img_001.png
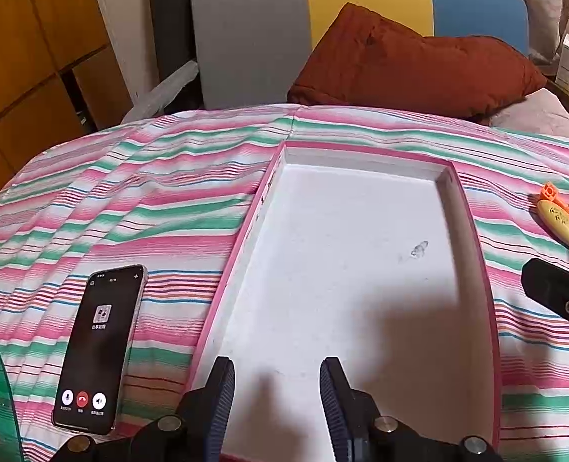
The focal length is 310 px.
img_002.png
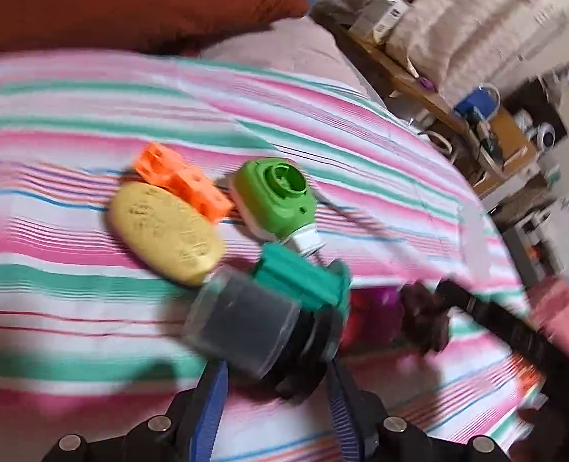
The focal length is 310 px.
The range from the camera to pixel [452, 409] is 213 millimetres.
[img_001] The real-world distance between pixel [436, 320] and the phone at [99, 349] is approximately 269 millimetres.
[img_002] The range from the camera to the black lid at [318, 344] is 134 millimetres.
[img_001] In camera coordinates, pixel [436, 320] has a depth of 201 millimetres.
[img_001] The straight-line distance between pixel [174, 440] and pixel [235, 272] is 165 millimetres.
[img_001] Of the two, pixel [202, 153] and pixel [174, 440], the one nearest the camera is pixel [174, 440].
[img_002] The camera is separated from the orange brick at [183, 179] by 183 millimetres.
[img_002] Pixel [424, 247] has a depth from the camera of 334 millimetres.
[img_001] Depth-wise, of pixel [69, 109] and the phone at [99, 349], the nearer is the phone at [99, 349].
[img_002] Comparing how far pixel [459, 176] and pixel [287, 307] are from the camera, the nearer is pixel [287, 307].
